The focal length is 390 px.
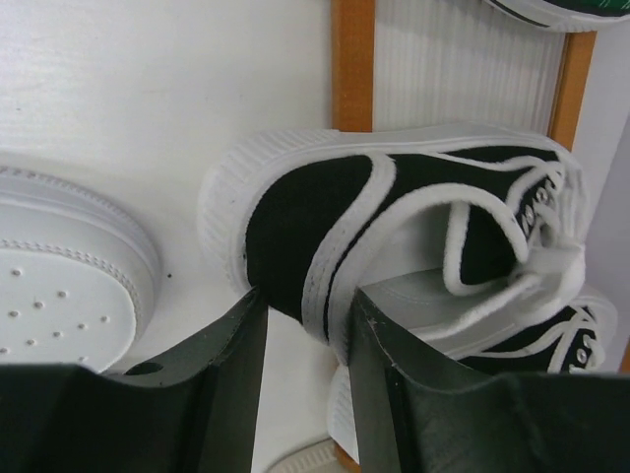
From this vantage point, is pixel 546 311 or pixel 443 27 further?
pixel 443 27

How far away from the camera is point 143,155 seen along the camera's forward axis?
0.182m

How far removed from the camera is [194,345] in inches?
3.37

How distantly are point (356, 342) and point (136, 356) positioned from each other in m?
0.158

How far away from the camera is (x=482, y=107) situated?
0.245 metres

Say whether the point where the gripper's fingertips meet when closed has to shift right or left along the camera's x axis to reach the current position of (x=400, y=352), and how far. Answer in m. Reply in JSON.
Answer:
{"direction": "right", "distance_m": 0.022}

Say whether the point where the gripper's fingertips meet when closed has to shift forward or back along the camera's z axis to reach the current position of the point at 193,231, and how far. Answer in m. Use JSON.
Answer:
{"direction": "forward", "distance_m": 0.055}

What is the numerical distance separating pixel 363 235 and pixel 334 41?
112 mm

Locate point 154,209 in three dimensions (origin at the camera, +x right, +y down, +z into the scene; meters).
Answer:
(-0.081, -0.015, 0.192)

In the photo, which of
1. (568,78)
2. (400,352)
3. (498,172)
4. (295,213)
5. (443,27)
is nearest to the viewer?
(400,352)

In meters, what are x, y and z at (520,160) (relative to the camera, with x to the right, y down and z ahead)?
(0.096, -0.037, 0.179)

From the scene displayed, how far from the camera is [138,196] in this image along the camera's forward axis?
0.614 feet

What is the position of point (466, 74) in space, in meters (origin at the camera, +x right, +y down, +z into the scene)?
(0.092, -0.100, 0.232)

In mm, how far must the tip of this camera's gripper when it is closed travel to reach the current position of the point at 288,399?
155

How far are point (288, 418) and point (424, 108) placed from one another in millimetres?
229

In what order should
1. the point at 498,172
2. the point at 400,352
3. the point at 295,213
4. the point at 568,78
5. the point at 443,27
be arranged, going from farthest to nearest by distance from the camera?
the point at 568,78, the point at 443,27, the point at 498,172, the point at 295,213, the point at 400,352

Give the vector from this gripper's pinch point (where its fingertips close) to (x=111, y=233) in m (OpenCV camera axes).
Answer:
(-0.082, -0.023, 0.012)

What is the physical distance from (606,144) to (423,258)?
253mm

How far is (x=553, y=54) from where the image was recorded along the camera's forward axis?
251 millimetres

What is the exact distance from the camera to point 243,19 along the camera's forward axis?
0.588 feet

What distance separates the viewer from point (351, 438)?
0.218m

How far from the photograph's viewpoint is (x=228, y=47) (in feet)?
0.593

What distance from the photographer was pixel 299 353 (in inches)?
10.30

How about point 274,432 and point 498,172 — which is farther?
point 274,432

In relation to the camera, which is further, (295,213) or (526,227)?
(526,227)

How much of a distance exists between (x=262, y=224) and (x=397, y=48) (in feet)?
0.452

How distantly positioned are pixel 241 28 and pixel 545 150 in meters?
0.160
